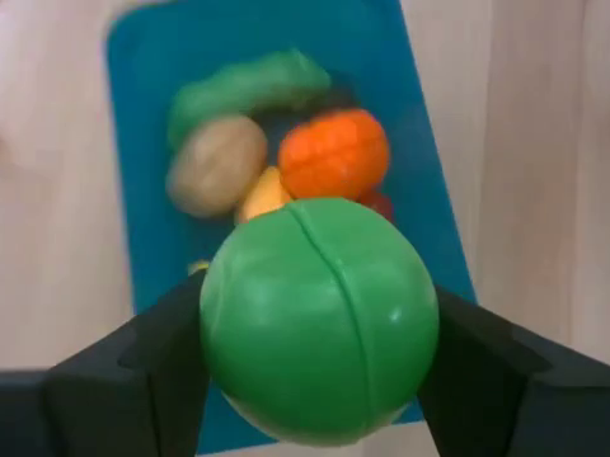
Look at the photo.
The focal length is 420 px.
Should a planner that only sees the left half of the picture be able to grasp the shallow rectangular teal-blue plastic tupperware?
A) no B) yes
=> B)
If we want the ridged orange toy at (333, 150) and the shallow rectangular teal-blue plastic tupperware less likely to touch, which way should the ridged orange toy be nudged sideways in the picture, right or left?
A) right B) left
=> A)
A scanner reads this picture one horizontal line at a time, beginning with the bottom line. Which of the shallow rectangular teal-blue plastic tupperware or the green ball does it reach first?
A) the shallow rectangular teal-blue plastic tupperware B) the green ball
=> B)
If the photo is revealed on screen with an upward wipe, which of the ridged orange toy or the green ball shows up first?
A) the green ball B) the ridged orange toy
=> A)
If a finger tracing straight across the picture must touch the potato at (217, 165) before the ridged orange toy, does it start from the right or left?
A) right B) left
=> B)
